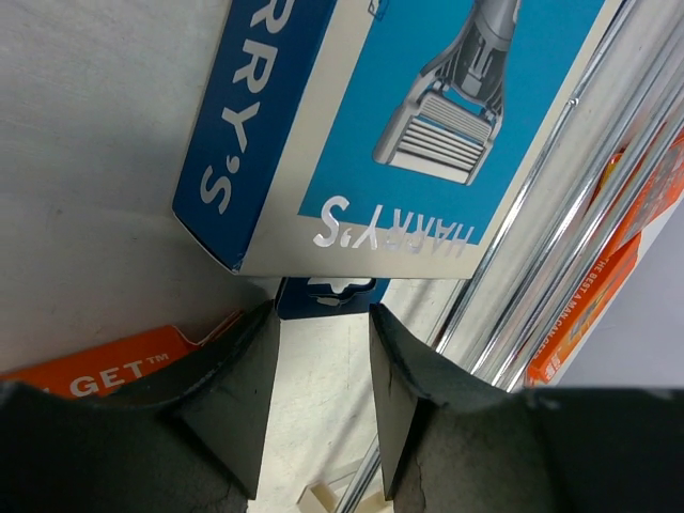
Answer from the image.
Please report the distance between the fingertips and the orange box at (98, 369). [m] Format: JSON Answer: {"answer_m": 0.072}
